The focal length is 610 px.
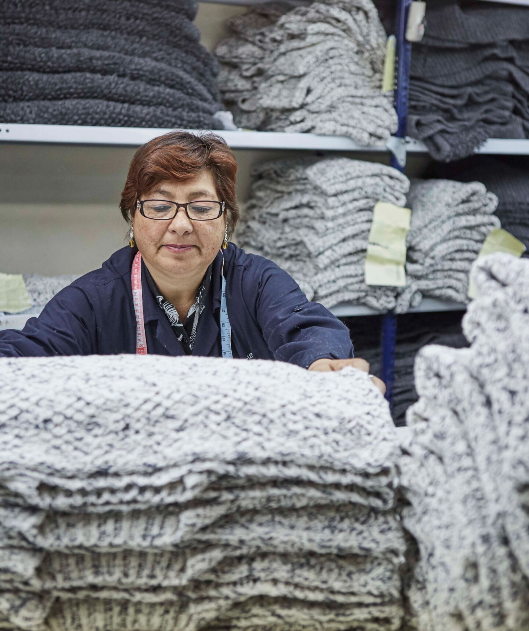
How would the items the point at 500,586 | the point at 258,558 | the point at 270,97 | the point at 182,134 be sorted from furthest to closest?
the point at 270,97 → the point at 182,134 → the point at 258,558 → the point at 500,586

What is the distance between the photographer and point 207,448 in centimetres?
37

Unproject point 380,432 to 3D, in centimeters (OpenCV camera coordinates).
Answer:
(7, 8, 39)

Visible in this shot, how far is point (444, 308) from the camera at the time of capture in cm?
168

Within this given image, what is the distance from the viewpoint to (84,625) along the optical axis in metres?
0.41

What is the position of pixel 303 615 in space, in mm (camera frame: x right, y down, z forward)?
(27, 204, 415)

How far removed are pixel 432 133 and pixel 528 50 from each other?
420 mm

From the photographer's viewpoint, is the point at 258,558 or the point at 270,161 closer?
the point at 258,558

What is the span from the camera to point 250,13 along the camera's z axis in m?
1.64

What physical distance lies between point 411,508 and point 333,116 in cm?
122

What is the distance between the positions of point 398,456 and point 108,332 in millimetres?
694

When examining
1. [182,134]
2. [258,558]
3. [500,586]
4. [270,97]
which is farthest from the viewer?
[270,97]

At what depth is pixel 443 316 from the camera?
185 centimetres

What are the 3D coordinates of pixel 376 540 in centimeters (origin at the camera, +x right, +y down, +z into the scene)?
(7, 15, 40)

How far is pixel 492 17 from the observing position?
158 centimetres

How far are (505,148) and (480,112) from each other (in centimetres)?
12

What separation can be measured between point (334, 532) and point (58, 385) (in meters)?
0.20

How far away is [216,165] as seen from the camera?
1.02m

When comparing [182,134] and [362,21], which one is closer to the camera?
[182,134]

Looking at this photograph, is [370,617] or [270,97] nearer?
[370,617]

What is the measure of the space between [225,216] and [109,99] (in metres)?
0.47

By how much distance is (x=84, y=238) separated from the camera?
5.71ft

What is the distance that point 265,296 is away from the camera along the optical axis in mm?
1023
